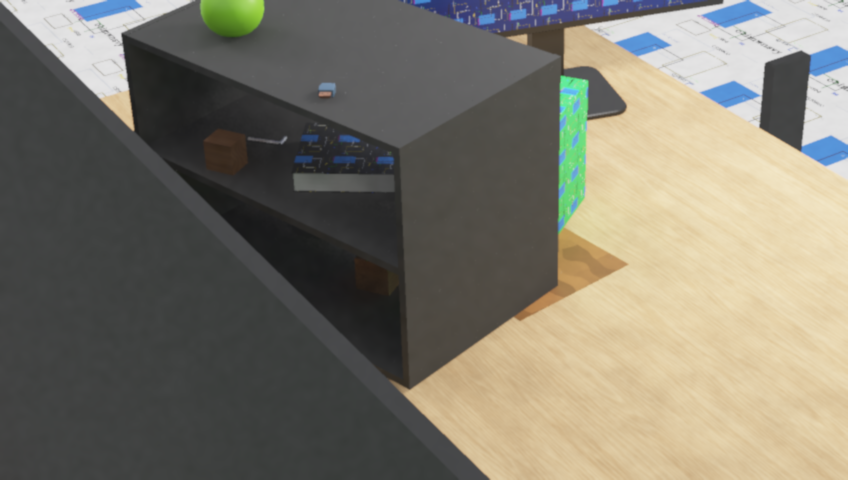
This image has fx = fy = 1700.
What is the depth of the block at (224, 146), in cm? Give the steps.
Physical size ~ 5.7 cm
Edge pixels: (223, 130), (227, 173)
Apparent size = sqrt((227 - 223)**2 + (173 - 130)**2) = 43 px
Depth = focal length * physical size / apparent size = 1700 * 5.7 / 43 = 225.3 cm
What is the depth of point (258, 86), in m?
2.08
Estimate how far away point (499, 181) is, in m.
2.12
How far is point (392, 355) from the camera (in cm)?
217.0
